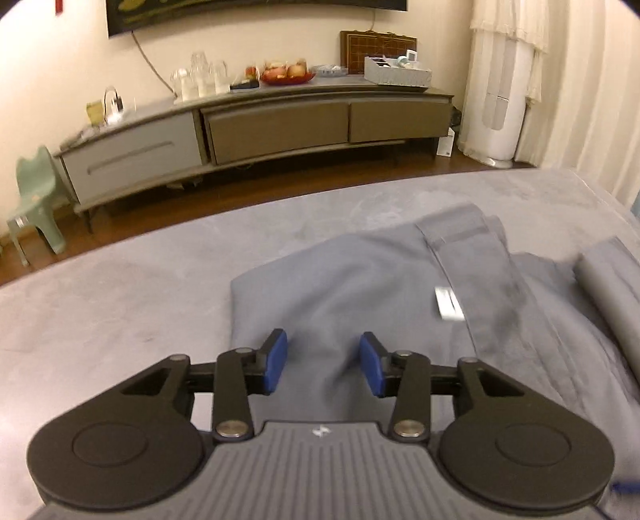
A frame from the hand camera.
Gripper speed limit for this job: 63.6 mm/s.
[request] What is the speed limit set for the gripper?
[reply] The gripper's speed limit is 63.6 mm/s.
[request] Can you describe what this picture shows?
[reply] A black gripper with blue-tipped jaws faces grey fabric lying on a pale surface, with a long cabinet, a small green chair and a curtain in the room behind.
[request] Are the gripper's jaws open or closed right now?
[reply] They are open
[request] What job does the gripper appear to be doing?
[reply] It seems to be handling or folding a grey garment.
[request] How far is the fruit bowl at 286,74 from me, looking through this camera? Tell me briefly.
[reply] 104.8 cm or so.
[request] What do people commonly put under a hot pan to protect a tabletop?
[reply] A trivet
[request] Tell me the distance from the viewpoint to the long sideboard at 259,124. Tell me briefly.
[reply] About 103.3 cm.
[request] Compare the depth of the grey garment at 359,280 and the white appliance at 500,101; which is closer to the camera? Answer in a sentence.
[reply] Pretty sure it's the grey garment.
